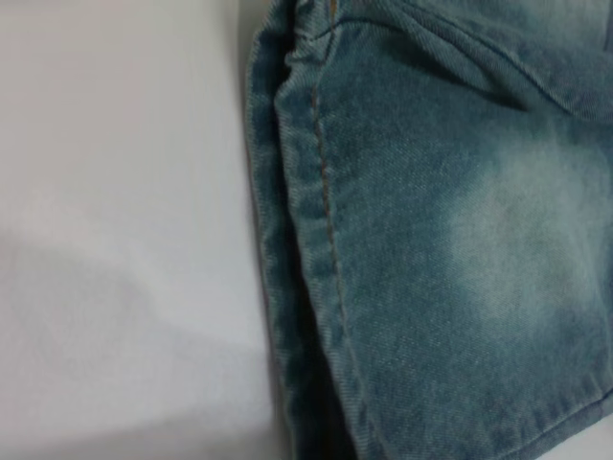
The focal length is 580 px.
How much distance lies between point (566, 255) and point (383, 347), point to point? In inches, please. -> 5.9 inches
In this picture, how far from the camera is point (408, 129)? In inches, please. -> 8.2 inches
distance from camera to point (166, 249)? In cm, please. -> 14.6 centimeters
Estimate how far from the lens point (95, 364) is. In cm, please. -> 13.4 centimeters
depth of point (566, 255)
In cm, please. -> 30.0 centimeters
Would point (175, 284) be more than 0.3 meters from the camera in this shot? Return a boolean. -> false
